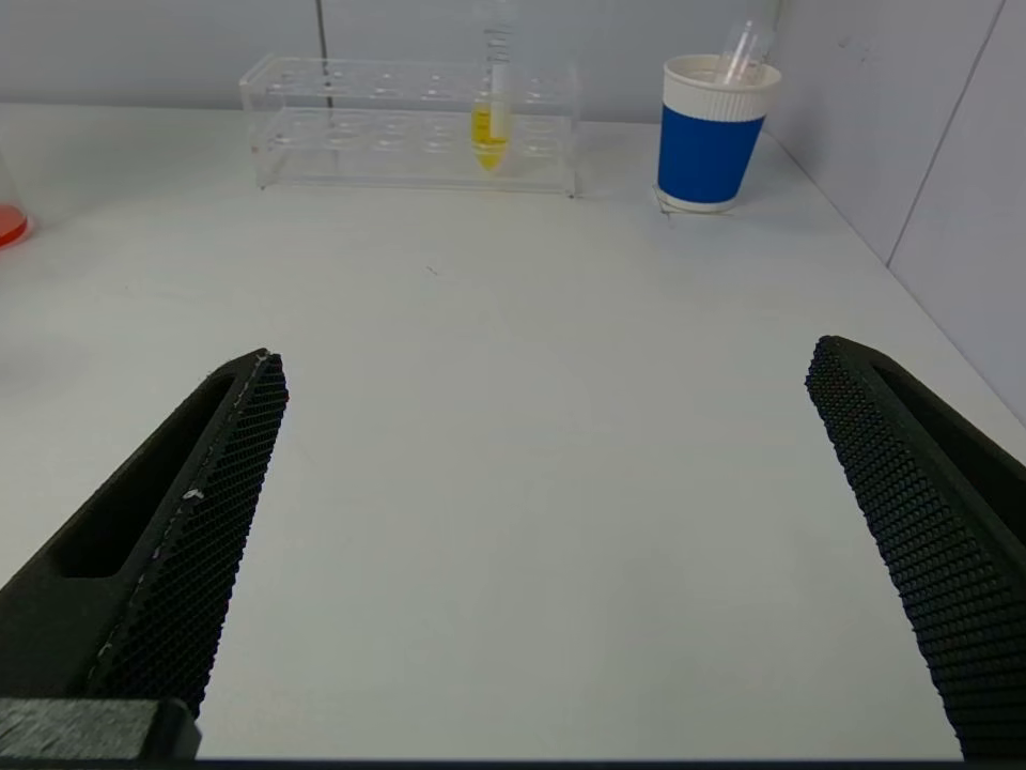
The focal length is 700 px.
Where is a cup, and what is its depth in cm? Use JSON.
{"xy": [714, 110], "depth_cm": 45.0}
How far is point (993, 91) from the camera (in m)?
0.354
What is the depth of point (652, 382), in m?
0.348
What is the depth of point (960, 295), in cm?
38.0
